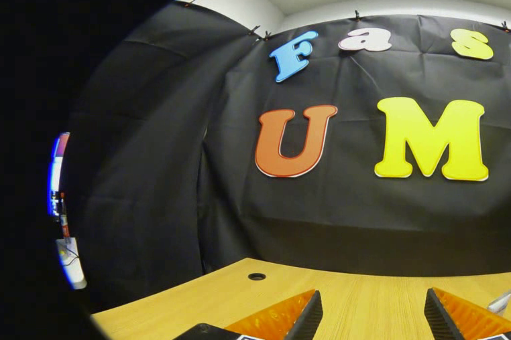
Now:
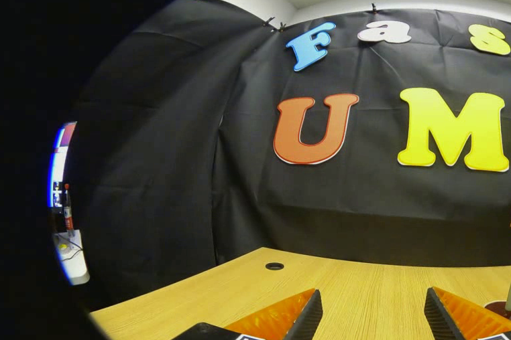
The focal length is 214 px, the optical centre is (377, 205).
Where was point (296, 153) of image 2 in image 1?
[277, 166]
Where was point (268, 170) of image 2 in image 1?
[250, 182]
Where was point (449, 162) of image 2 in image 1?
[426, 172]
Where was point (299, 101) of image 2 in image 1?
[279, 113]
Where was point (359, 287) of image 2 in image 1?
[336, 297]
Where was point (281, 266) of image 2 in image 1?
[264, 277]
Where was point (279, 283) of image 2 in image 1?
[262, 292]
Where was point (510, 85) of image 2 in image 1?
[491, 90]
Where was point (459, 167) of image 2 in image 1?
[437, 178]
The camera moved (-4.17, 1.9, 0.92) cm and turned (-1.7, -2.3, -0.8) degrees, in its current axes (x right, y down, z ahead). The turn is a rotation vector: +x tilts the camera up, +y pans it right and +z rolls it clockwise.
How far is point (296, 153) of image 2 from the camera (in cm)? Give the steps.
Same point in image 1: (277, 166)
Lens distortion: too large to triangulate
Estimated depth ≈ 63.0 cm
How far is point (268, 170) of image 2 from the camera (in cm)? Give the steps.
Same point in image 1: (250, 182)
Lens distortion: too large to triangulate
Estimated depth ≈ 63.0 cm
